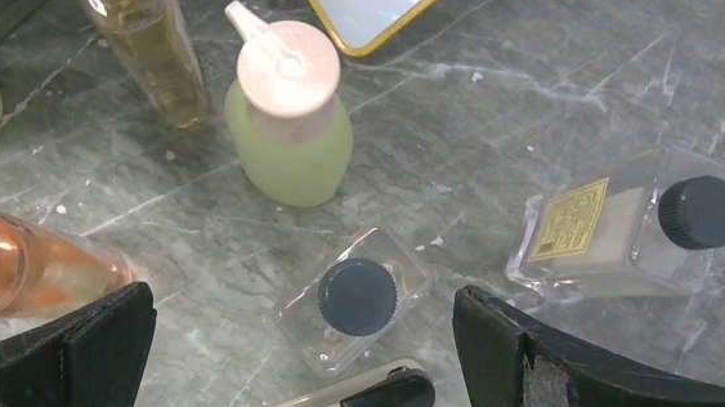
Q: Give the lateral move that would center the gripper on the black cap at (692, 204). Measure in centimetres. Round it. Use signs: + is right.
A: 18
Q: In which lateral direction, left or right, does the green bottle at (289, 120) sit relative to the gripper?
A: left
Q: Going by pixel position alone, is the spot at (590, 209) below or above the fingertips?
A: above
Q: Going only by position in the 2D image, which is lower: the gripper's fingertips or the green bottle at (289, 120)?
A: the gripper's fingertips
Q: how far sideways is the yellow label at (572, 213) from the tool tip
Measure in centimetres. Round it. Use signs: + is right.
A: 17
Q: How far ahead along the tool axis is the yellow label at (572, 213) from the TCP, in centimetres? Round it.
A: 14
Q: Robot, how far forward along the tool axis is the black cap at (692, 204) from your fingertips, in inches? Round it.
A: 3
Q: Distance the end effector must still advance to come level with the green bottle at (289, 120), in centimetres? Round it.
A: 11
